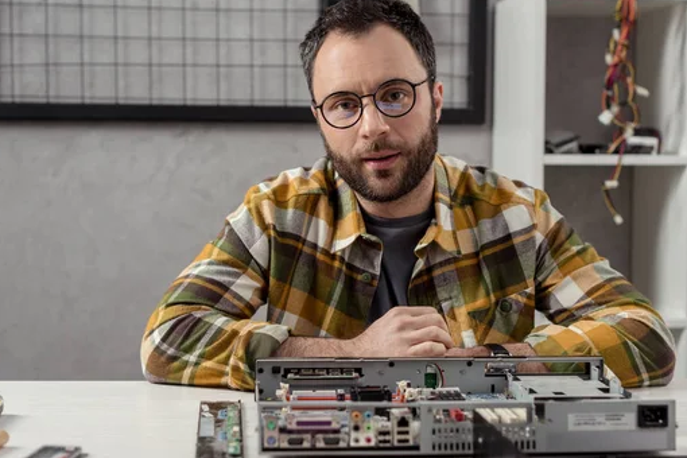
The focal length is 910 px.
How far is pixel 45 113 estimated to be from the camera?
2575 millimetres

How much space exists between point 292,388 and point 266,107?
161 cm

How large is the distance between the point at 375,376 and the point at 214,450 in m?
0.23

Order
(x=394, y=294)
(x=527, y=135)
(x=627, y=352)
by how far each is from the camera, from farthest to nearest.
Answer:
(x=527, y=135), (x=394, y=294), (x=627, y=352)

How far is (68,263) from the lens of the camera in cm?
266

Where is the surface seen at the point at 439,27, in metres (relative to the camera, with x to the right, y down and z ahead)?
(0.29, -0.60, 2.70)

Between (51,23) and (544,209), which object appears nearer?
(544,209)

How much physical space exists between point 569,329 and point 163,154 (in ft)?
4.91

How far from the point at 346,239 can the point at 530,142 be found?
0.87 m

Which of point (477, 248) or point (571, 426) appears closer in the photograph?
point (571, 426)

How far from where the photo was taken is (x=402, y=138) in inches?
66.8

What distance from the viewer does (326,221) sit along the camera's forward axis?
5.83ft

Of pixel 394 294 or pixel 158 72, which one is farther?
pixel 158 72

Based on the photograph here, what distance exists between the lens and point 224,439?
3.54 ft

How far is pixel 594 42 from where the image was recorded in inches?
108

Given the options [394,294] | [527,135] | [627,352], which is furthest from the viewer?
[527,135]

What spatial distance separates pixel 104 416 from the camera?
1216 mm

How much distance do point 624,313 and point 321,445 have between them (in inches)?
30.8

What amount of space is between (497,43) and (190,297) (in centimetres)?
145

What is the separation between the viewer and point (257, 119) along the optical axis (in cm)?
263

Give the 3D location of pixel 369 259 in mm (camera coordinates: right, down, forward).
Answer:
(51, 58, 1755)

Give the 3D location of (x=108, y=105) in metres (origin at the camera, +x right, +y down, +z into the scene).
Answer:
(-0.67, -0.35, 2.59)

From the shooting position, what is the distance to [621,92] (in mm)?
2642
